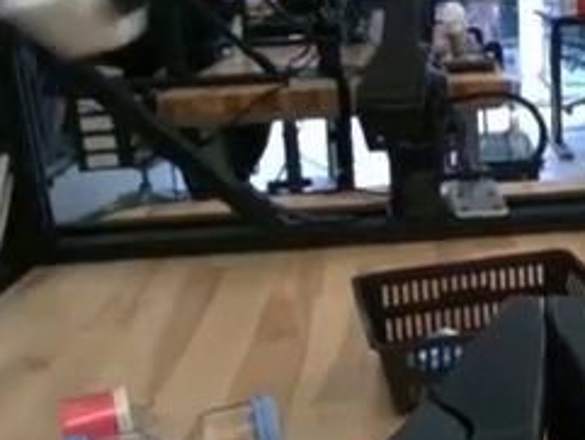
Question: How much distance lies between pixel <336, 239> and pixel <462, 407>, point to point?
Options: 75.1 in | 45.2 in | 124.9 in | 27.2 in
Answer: 27.2 in

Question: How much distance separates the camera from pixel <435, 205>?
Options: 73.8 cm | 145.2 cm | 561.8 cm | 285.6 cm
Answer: 73.8 cm

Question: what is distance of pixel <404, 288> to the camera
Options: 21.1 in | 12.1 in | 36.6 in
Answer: 21.1 in

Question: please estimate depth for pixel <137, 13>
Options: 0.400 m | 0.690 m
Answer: 0.400 m

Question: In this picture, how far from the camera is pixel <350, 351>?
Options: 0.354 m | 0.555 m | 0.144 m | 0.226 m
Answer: 0.555 m

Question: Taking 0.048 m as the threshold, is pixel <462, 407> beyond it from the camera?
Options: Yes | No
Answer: Yes

